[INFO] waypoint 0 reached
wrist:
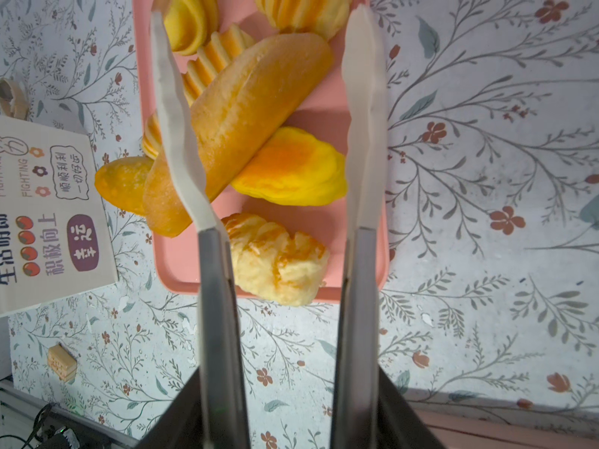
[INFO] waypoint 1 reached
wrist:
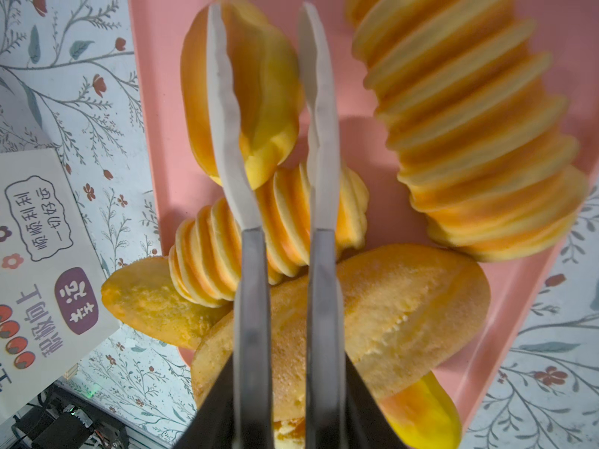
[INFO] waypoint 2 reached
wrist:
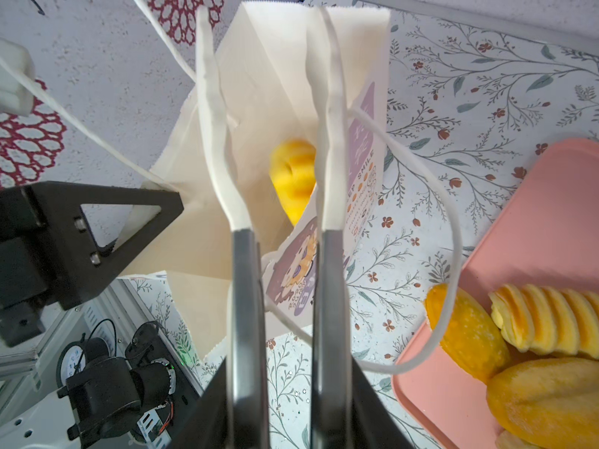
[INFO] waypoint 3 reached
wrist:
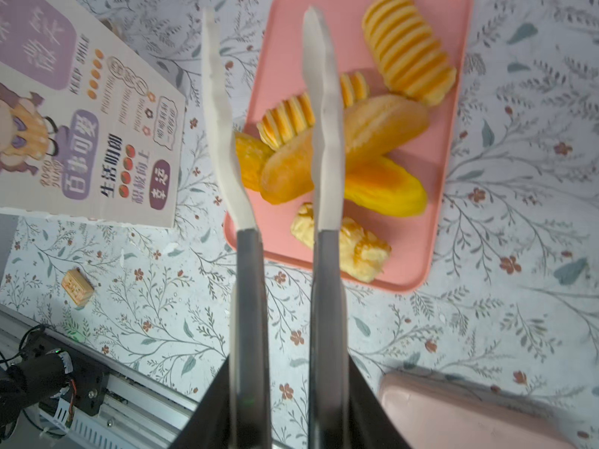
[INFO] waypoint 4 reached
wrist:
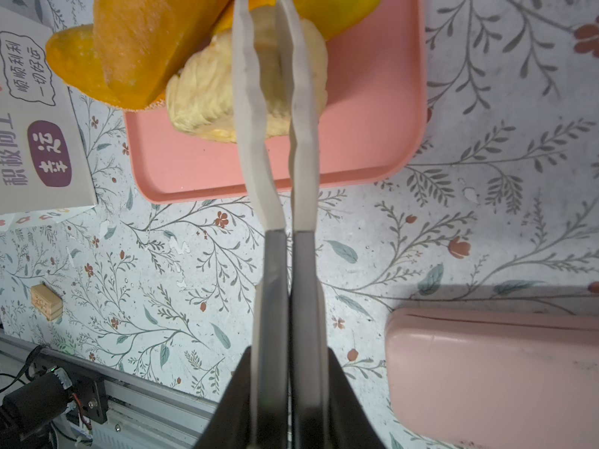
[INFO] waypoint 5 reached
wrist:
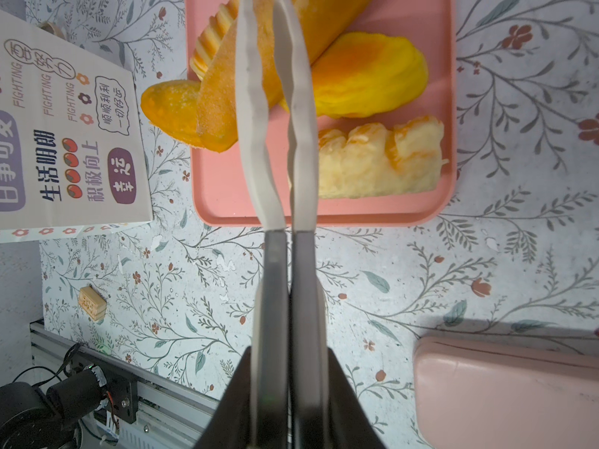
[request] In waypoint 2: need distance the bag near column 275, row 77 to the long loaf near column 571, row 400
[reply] 14.1 inches
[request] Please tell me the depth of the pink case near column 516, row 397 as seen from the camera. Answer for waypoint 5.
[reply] 6.4 inches
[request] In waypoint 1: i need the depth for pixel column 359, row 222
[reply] 5.5 inches
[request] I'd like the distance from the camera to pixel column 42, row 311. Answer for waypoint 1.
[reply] 9.3 inches
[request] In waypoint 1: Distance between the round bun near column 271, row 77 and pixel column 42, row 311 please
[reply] 12.0 inches
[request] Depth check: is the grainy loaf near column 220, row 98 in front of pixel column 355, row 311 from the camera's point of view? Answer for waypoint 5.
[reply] yes
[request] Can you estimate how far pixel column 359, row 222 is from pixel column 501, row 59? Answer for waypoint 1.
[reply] 3.3 inches
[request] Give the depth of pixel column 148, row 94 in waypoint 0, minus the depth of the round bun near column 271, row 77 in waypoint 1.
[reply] 7.7 inches
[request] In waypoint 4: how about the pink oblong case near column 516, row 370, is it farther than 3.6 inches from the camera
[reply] yes
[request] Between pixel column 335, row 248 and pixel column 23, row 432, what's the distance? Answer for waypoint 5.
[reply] 18.1 inches
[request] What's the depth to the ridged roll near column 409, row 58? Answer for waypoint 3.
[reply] 11.2 inches
